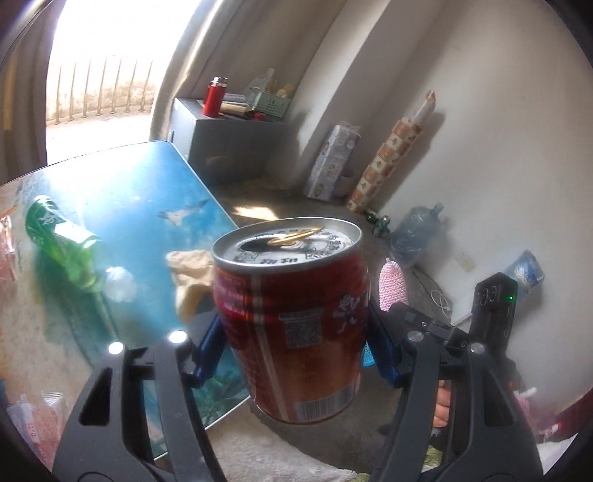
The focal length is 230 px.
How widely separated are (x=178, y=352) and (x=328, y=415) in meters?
0.076

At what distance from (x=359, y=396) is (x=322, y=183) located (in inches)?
48.87

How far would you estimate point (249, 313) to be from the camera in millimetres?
74

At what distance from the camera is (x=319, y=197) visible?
1.535 meters

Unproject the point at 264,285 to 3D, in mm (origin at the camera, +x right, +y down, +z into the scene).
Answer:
(-11, 16, 72)

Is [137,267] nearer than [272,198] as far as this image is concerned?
Yes

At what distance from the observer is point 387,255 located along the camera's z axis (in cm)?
148.1

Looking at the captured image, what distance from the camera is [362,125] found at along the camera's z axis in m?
1.517

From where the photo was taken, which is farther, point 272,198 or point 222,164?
point 272,198

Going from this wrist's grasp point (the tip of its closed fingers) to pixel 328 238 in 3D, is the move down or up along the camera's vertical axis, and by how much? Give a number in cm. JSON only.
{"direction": "up", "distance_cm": 3.4}

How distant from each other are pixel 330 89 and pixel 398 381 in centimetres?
138.0

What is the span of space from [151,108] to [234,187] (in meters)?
1.449

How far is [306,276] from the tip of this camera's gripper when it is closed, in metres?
0.063

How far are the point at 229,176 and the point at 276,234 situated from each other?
1249 millimetres

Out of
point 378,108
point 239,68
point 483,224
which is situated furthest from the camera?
point 378,108

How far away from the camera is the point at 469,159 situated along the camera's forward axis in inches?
46.55

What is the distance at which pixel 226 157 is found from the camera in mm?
1122

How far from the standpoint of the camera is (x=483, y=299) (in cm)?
21.6

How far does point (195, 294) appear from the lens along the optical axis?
0.228 meters

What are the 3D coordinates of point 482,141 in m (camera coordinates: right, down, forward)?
(1.243, -0.643, 1.076)

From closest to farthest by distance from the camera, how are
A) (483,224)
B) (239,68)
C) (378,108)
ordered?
(239,68) → (483,224) → (378,108)

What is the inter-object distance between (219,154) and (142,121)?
112.7 cm

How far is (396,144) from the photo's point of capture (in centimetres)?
133.1

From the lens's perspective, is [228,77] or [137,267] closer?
[137,267]

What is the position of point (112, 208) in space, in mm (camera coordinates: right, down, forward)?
(-315, -47, 287)

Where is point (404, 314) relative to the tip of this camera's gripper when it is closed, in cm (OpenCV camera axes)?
(10.5, 4.3, 7.1)

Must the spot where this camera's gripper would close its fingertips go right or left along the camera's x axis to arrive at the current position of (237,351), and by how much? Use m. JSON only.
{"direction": "left", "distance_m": 0.026}
